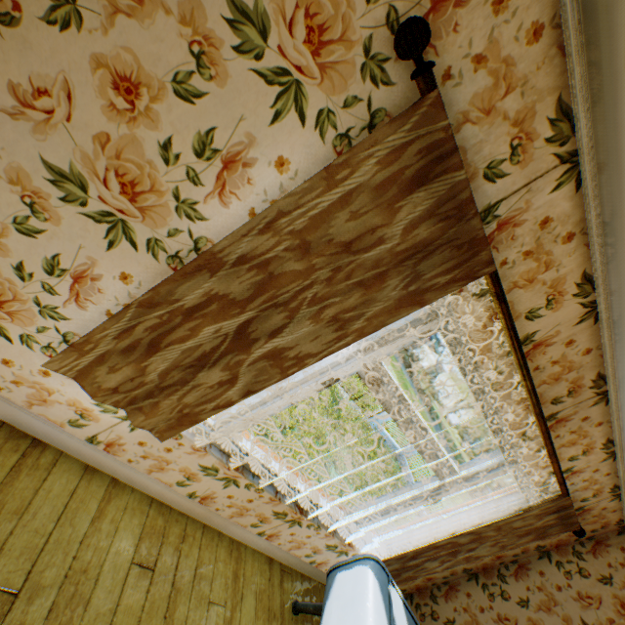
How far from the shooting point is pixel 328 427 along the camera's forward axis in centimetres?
1659

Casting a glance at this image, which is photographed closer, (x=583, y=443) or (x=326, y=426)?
(x=583, y=443)

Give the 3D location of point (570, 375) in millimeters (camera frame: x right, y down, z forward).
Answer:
(1565, 382, 1894)

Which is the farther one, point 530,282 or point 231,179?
point 530,282

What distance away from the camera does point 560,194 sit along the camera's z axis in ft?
4.23

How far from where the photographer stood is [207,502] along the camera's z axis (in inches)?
91.4

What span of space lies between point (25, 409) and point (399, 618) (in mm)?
2959

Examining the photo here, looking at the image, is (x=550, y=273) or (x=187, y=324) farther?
(x=550, y=273)

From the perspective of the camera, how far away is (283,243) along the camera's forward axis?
47.1 inches

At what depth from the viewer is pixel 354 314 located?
1390mm

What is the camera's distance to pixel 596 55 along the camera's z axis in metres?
1.00

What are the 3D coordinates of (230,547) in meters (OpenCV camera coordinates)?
(-0.67, 1.92, 2.55)

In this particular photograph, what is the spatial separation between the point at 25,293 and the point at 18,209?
1.22ft

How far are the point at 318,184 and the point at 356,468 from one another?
17.8 m

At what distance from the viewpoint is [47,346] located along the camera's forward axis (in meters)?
1.48

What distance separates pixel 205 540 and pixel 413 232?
2.65 m

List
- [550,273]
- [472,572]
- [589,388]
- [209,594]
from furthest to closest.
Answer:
1. [472,572]
2. [209,594]
3. [589,388]
4. [550,273]

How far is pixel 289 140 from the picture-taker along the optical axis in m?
1.10

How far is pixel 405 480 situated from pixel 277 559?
26136 millimetres

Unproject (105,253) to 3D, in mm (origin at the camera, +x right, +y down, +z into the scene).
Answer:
(-835, -239, 1264)

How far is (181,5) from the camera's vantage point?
898 mm

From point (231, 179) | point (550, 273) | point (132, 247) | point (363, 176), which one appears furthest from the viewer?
point (550, 273)

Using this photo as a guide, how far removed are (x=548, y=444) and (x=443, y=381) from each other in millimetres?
67026
